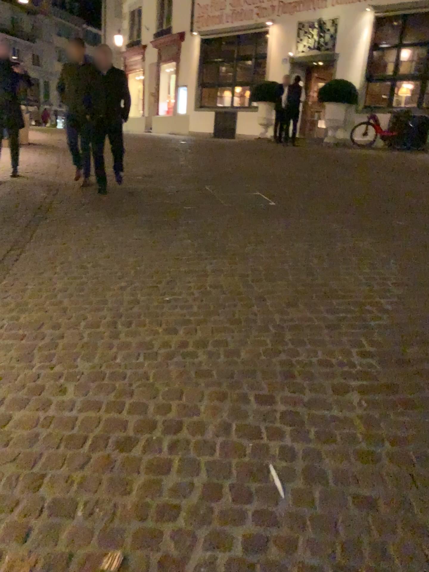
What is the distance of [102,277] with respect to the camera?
3.52 m

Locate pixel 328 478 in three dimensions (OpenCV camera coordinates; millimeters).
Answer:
(428, 739, 1760)

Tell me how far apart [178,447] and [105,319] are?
121 centimetres

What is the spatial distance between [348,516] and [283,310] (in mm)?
1592

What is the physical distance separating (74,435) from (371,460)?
119cm

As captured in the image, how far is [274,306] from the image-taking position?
3133mm

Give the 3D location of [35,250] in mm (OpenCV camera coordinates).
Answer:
(-1516, -251, 4027)

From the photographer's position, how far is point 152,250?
13.4 ft

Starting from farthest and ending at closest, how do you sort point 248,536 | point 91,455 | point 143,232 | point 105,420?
point 143,232 → point 105,420 → point 91,455 → point 248,536

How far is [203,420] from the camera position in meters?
2.04

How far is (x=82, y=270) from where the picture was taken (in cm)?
363

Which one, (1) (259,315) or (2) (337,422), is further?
(1) (259,315)

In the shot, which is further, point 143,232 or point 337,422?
point 143,232

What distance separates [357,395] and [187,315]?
116 cm

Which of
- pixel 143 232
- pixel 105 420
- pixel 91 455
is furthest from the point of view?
pixel 143 232

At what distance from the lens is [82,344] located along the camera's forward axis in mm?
2613

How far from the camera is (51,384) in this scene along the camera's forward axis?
226cm

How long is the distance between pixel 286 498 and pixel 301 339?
1.18m

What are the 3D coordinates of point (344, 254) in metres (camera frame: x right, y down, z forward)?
(1.14, -0.22, 4.12)

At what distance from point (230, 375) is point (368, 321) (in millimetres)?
1089

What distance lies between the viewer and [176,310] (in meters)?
3.03

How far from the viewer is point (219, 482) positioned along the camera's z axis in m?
1.72
